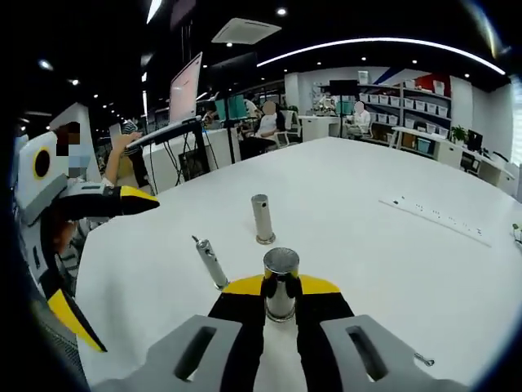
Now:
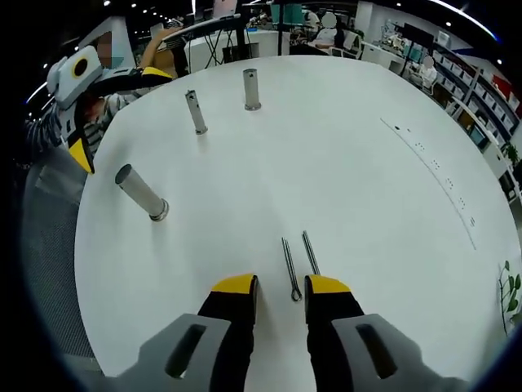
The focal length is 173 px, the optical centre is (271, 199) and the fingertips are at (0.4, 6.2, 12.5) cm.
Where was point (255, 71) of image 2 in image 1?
[266, 199]
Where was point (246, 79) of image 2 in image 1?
[258, 209]
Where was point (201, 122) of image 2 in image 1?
[222, 277]
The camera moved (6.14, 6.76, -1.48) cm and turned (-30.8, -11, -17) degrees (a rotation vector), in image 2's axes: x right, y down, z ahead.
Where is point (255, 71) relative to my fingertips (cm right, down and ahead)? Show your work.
Match in image 1: (266, 199)
Lens distortion: too large to triangulate
Estimated depth ~ 18.8 cm
Right of the camera ~ -2.2 cm
Down from the camera ~ -17.5 cm
From the fingertips = (right, down, depth) - fingertips = (-2.2, -17.5, 18.8) - (0.4, 6.2, 12.5) = (-2.6, -23.7, 6.3) cm
Would closing now pinch that exact spot? no
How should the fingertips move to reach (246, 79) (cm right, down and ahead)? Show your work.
Match in image 1: (258, 209)
Lens distortion: too large to triangulate
Estimated depth ~ 19.6 cm
Right of the camera ~ -3.4 cm
Down from the camera ~ -16.6 cm
From the fingertips = (right, down, depth) - fingertips = (-3.4, -16.6, 19.6) - (0.4, 6.2, 12.5) = (-3.8, -22.8, 7.1) cm
Would closing now pinch that exact spot? no
